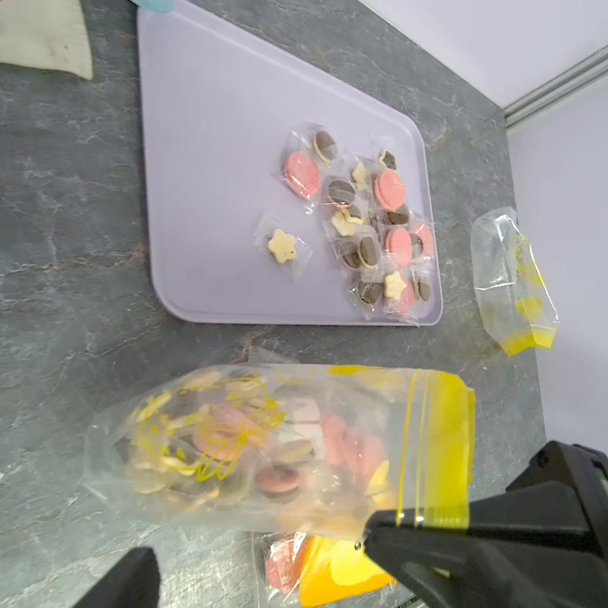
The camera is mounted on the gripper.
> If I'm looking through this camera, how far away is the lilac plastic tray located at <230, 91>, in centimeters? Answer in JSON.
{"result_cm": 37}
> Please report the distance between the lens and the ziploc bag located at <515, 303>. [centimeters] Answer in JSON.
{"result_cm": 57}
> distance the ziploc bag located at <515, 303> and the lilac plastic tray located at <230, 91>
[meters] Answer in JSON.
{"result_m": 0.46}
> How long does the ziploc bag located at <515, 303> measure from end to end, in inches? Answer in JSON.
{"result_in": 7}
